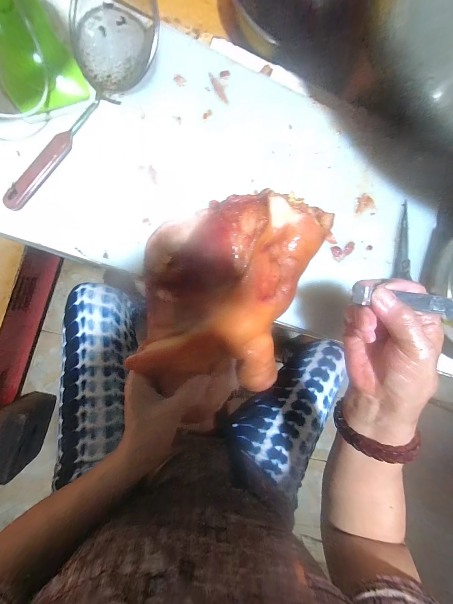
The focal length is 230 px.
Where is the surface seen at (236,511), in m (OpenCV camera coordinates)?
(0.011, 0.228, 0.245)

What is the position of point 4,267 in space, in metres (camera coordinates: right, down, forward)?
(-0.504, -0.078, 0.510)

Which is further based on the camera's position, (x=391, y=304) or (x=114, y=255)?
(x=114, y=255)

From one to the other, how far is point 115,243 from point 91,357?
22.6 cm

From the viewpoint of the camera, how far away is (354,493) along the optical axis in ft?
0.84

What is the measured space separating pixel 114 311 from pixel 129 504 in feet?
1.01

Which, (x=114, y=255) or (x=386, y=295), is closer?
(x=386, y=295)

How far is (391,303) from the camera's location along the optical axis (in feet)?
0.62

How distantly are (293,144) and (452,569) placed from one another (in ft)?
4.06

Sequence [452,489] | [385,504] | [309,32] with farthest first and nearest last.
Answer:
1. [452,489]
2. [309,32]
3. [385,504]

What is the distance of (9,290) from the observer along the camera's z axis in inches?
21.24

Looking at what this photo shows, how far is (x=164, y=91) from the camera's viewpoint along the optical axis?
297 mm

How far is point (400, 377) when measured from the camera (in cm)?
19.1

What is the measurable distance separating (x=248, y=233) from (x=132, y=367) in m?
0.18

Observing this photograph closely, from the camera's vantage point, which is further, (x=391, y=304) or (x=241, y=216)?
(x=241, y=216)

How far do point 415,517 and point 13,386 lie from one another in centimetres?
148.3

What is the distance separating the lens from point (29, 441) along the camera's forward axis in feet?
2.64

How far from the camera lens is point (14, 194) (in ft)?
0.93

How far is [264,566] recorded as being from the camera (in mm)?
193

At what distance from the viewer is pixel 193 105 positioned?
0.997ft

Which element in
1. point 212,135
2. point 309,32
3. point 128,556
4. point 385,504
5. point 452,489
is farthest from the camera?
point 452,489

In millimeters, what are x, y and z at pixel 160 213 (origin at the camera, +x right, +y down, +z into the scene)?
(-88, -118, 299)

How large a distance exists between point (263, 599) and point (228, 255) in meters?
0.28
